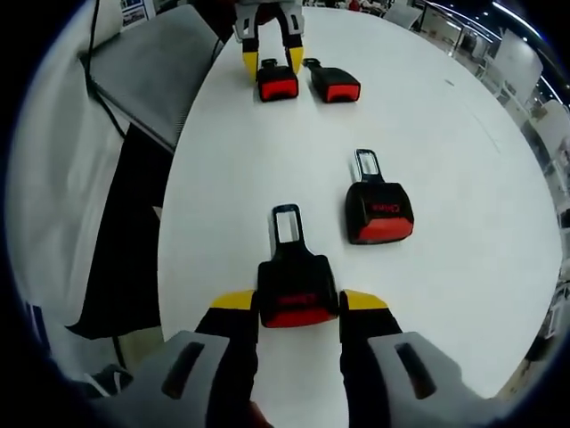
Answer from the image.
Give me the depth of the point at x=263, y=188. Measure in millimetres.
Roughly 168 millimetres.

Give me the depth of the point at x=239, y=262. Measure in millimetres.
Roughly 142 millimetres.

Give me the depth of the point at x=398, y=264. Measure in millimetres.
Roughly 138 millimetres.

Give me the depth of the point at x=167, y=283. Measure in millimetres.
Roughly 133 millimetres.

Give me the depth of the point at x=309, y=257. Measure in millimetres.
Roughly 127 millimetres.

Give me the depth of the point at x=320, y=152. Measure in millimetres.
Roughly 184 millimetres.

